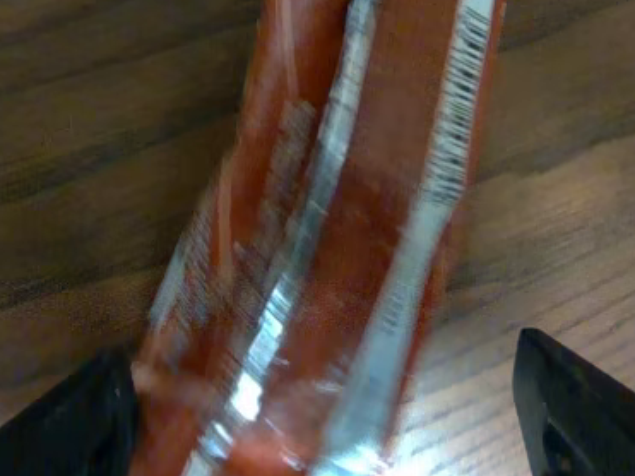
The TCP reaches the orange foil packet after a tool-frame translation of 1 millimeter to the left, 18 millimeters up and 3 millimeters forward.
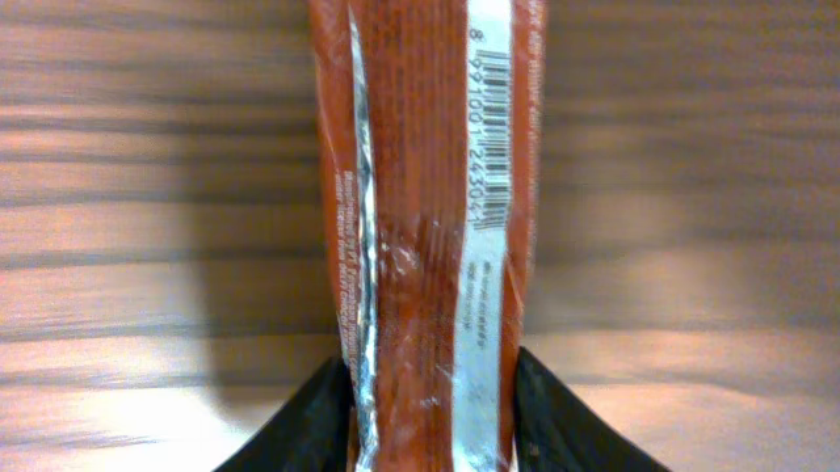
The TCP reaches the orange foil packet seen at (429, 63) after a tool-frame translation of 2 millimeters to the right, 67 millimeters up and 6 millimeters forward.
